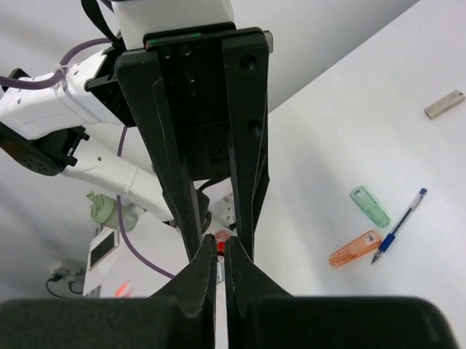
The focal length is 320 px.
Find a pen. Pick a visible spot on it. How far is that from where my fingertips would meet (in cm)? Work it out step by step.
Where the fingertips would meet: at (221, 242), depth ≈ 14.9 cm
Pen: at (418, 198), depth ≈ 46.7 cm
Forward = object depth − fingertip depth = 46.7 − 14.9 = 31.8 cm
Right of the fingertips ≈ 28.8 cm
Down from the fingertips ≈ -1.8 cm
Total distance = √(forward² + right² + down²) = √(31.8² + 28.8² + (-1.8)²) = 42.9 cm
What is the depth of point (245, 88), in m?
0.156
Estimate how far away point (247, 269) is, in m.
0.100
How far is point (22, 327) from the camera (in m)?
0.032
